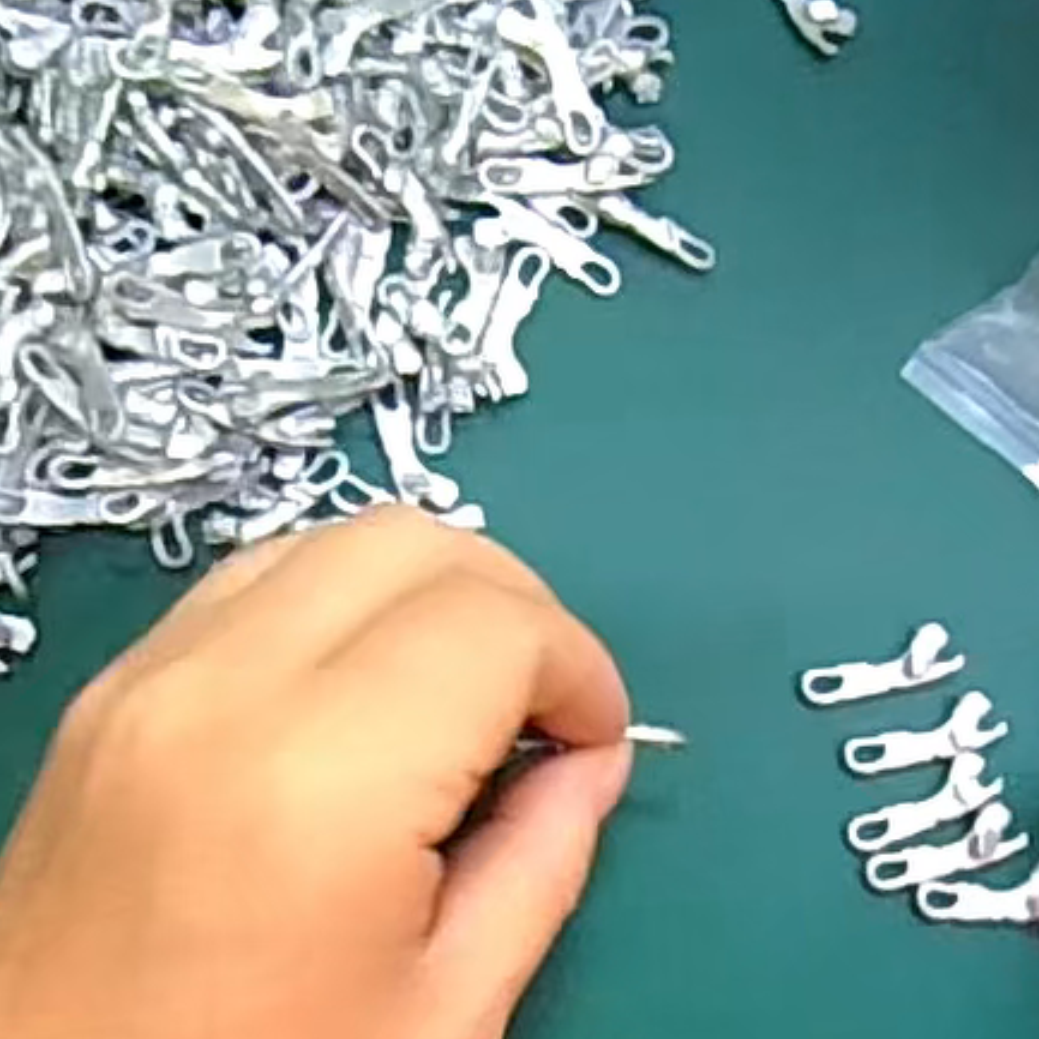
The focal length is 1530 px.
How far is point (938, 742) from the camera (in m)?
0.27
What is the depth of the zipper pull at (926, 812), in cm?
27.0
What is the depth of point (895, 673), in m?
0.27
